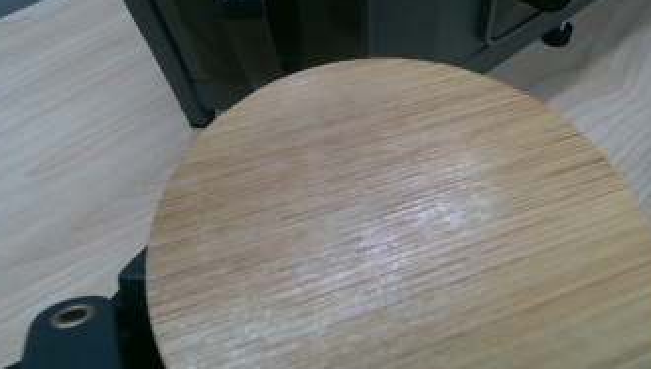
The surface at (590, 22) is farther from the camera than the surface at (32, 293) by 8.0 cm.
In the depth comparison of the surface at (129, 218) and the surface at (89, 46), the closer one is the surface at (129, 218).
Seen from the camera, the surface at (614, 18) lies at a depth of 26.7 cm.
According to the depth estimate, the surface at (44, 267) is 19.2 cm from the camera.
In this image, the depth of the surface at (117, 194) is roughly 21.2 cm.
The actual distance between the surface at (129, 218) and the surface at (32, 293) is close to 5.0 cm.
